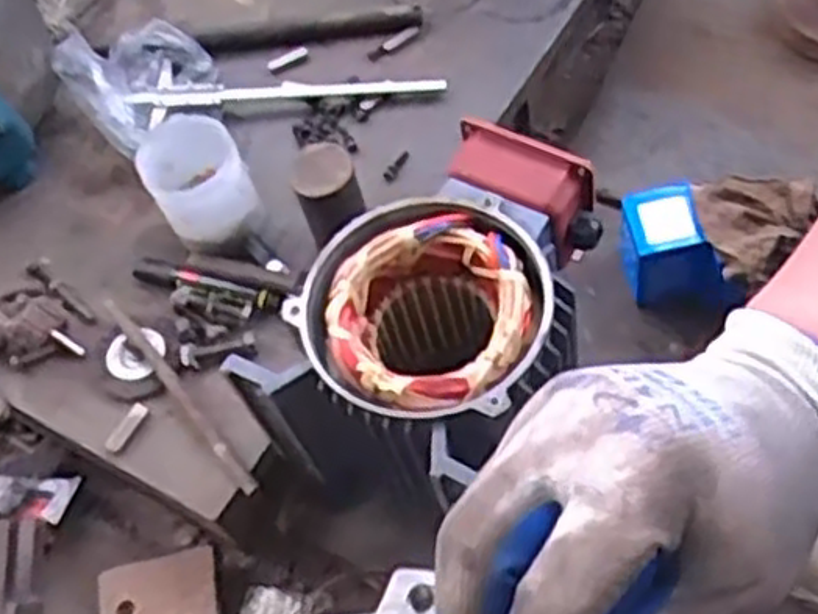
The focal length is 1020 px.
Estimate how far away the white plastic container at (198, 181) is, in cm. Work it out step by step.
Edge pixels: (163, 121), (240, 241)
Actual size: about 11.7 cm
Apparent size = sqrt((240 - 163)^2 + (241 - 121)^2) = 143 px
Distance from the camera = focal length * actual size / apparent size = 1020 * 11.7 / 143 = 83.5 cm
